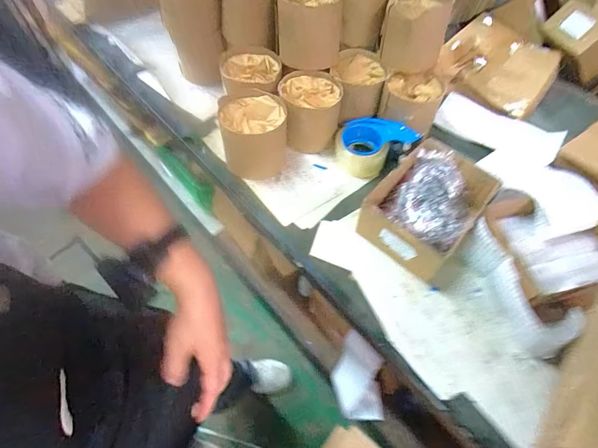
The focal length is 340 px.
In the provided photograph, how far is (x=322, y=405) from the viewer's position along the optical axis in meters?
1.12

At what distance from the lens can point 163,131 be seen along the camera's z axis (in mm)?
1057

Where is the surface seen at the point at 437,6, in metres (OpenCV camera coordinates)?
(0.243, -0.380, 0.586)

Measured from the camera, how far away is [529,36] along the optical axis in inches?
36.55

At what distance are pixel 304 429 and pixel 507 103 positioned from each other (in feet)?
3.55

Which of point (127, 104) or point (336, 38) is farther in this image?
point (127, 104)

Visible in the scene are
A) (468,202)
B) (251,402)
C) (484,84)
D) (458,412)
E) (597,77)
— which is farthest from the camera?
(251,402)

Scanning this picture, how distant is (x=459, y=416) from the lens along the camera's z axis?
440 millimetres

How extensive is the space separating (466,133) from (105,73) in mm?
989

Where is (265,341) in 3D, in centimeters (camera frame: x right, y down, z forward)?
(-11.8, 42.3, 123.9)

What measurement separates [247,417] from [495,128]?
1080mm

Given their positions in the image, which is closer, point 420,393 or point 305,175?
point 420,393

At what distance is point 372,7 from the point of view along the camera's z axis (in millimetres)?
659

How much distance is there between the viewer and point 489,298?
0.53 metres

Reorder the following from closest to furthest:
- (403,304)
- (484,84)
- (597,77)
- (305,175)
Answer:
(403,304), (305,175), (484,84), (597,77)

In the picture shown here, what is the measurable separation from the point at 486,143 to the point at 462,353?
1.475 ft

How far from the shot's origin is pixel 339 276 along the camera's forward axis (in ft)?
1.80

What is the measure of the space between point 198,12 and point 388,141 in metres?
0.46

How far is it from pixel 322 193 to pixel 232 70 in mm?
302

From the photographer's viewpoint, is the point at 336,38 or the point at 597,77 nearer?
the point at 336,38

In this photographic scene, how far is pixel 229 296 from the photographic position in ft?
4.18

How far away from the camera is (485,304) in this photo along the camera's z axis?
52.2 centimetres

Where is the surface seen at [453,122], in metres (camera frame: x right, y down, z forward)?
(0.329, -0.217, 0.711)
